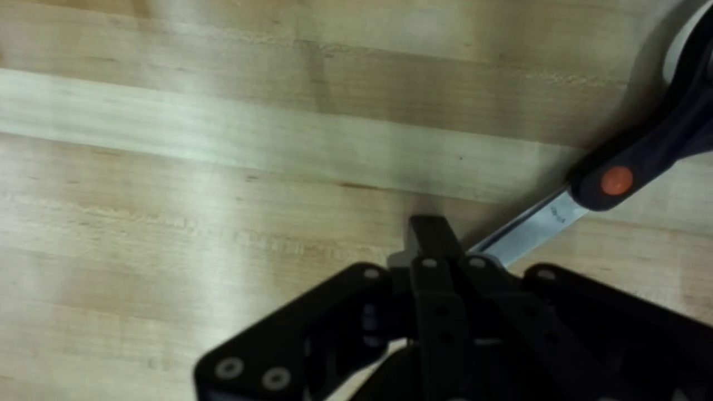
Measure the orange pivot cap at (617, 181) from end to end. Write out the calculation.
Physical size ≈ 1.1 cm
Endpoints: (601, 181), (633, 181)
Size in the image = 633 - 601 = 32 px
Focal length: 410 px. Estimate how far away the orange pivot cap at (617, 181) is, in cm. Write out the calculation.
Depth = focal length * physical size / size in the image = 410 * 1.1 / 32 = 14.1 cm
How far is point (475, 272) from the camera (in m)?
0.123
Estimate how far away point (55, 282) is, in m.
0.191
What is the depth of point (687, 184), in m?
0.160
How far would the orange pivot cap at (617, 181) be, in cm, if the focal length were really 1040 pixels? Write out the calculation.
Depth = focal length * physical size / size in the image = 1040 * 1.1 / 32 = 35.8 cm
